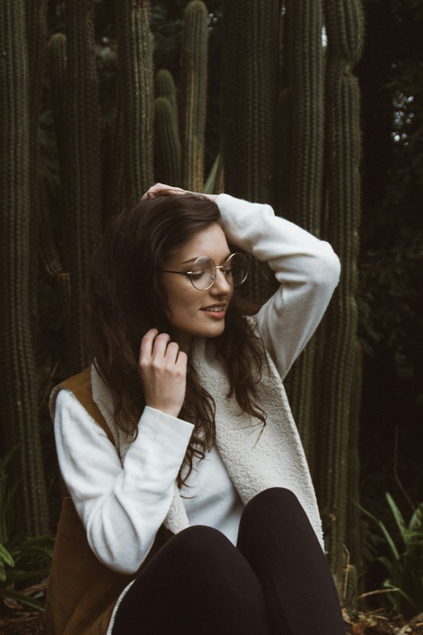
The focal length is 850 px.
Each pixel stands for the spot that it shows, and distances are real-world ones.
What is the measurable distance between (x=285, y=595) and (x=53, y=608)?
63 cm

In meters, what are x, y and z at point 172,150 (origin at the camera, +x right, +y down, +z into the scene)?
(-0.17, -0.72, 3.64)

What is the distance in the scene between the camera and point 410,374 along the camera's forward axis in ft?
15.0

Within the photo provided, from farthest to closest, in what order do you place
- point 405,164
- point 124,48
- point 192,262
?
point 405,164 → point 124,48 → point 192,262

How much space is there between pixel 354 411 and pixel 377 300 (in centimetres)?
98

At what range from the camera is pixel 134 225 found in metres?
1.98

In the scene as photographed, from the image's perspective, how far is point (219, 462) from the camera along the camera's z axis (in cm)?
209

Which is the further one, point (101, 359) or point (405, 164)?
point (405, 164)

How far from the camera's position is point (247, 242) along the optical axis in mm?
2102

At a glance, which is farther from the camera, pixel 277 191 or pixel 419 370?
pixel 419 370

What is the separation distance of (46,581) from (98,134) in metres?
1.57

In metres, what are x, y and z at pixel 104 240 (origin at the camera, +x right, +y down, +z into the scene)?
(-0.26, -0.18, 2.04)

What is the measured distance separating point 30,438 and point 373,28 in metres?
3.02

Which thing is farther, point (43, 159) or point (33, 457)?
point (43, 159)

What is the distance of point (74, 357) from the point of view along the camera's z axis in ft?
9.96

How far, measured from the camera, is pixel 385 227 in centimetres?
444

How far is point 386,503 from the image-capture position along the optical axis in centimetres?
435

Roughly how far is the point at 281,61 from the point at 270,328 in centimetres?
153

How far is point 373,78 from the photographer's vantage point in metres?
4.75

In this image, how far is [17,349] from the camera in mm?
2905

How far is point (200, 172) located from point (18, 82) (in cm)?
94

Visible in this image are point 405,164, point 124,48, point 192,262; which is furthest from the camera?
point 405,164

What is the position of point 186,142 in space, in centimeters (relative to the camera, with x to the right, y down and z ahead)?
(-10, -73, 354)
